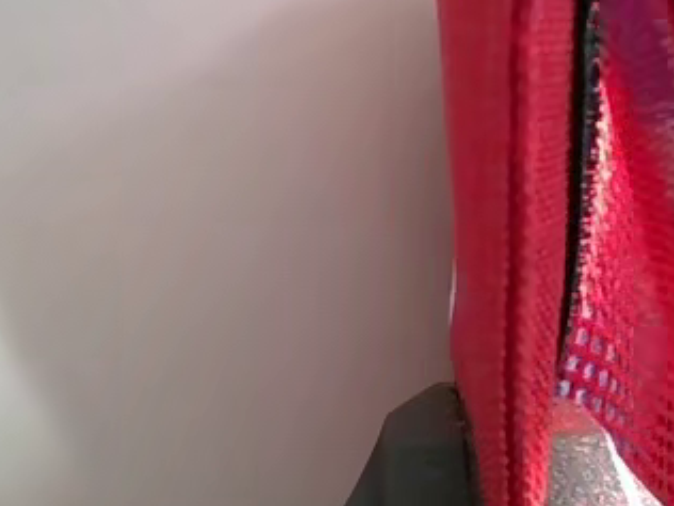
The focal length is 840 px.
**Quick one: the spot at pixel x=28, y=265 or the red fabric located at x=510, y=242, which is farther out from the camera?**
The spot at pixel x=28, y=265

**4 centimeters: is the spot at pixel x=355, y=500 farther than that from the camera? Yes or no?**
Yes

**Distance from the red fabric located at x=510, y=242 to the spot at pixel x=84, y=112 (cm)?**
5.4 centimeters

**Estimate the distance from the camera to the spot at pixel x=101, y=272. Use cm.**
9.0 centimeters

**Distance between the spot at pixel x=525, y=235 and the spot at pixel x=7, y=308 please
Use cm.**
5.0 centimeters

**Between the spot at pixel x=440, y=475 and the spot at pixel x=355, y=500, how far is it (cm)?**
0.7 centimeters

